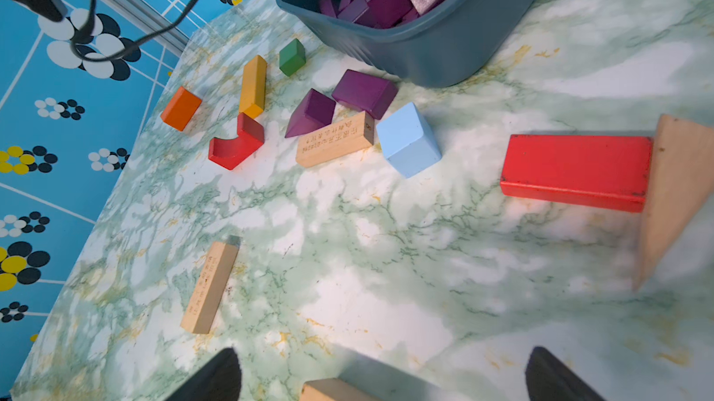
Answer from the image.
Is the yellow bar at column 253, row 88 to the gripper's left or to its right?
left
How much does the wrist need to advance for the fingertips to be even with the yellow bar at column 253, row 88? Give it in inches.
roughly 12.2 in
Report the yellow bar at column 253, row 88's offset above or below the gripper's aim line in the gripper frame. Give it in inches.
up by 1.5 in
